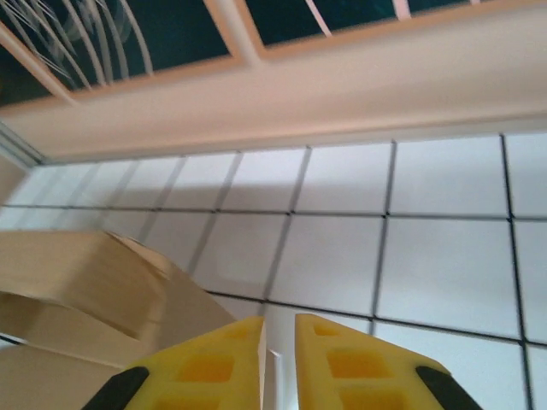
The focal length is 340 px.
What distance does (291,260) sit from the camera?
331 millimetres

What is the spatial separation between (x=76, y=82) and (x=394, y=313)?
531mm

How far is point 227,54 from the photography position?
385 millimetres

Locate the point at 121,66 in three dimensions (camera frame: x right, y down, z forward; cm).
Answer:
(-20.3, -19.1, 44.8)

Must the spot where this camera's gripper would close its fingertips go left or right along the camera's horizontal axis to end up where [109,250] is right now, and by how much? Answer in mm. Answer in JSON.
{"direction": "left", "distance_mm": 96}

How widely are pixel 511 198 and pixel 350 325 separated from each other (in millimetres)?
174

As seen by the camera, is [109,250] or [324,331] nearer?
[324,331]

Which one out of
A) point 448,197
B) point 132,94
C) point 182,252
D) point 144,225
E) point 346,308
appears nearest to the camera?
point 346,308

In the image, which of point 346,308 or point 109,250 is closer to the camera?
point 109,250

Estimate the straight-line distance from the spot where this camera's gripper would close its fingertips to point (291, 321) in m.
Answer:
0.213

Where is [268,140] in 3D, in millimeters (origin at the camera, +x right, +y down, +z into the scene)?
(-6, -91, 450)

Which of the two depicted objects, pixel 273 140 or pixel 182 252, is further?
pixel 273 140

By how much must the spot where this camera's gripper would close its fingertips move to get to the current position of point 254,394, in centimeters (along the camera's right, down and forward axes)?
(-0.5, -0.2, -3.5)

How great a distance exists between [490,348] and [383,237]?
11.5 centimetres

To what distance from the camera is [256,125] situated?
460 mm

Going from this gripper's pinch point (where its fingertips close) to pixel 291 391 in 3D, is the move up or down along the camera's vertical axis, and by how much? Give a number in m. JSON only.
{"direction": "down", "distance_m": 0.109}

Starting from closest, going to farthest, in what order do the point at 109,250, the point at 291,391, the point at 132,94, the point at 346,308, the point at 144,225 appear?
the point at 109,250, the point at 291,391, the point at 346,308, the point at 144,225, the point at 132,94

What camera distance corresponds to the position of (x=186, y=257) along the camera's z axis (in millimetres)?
385

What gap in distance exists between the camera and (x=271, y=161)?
425 millimetres

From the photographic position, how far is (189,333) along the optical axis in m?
0.216

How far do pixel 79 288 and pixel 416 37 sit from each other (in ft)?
1.108

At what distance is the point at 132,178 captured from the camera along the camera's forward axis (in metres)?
0.523

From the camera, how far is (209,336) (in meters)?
0.076

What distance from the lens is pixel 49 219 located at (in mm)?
547

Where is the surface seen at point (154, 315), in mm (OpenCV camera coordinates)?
(-71, 64, 199)

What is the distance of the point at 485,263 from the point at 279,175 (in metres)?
0.230

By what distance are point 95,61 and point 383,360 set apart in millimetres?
523
